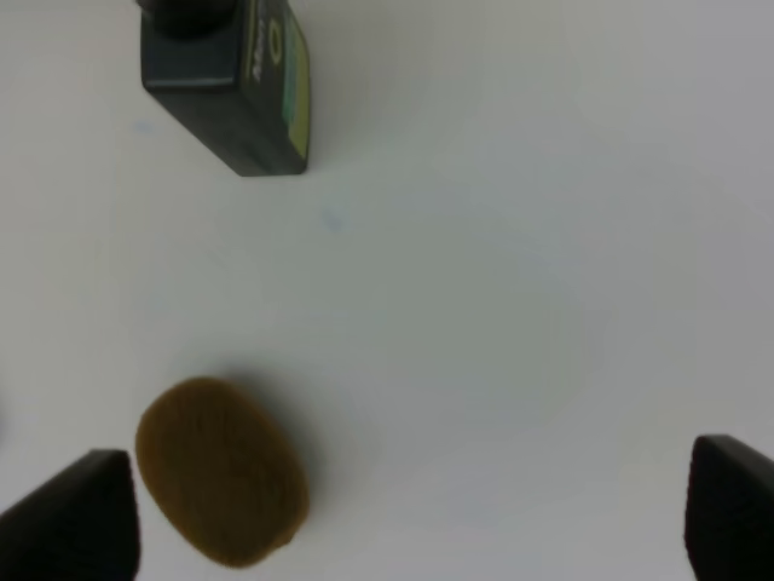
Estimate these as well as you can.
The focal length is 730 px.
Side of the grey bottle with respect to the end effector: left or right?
left
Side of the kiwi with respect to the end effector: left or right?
left
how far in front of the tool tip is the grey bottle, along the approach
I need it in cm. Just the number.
14.4
